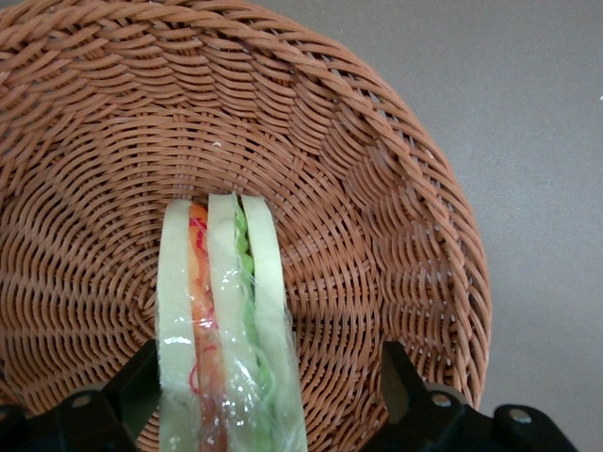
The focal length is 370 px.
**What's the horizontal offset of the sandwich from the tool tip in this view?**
Best guess: 0.020 metres left.

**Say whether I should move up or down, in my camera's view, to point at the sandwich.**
Direction: up.

